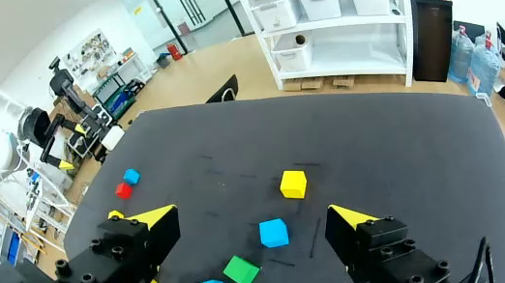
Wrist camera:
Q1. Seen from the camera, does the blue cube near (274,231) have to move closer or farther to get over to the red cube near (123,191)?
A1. farther

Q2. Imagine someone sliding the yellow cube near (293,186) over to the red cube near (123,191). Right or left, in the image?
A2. left

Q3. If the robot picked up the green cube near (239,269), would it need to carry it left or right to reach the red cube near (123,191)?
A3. left

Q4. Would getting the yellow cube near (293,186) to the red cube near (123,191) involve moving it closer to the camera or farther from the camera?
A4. farther

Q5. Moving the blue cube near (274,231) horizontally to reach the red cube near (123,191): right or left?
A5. left

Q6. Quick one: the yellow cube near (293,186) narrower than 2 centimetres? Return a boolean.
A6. False

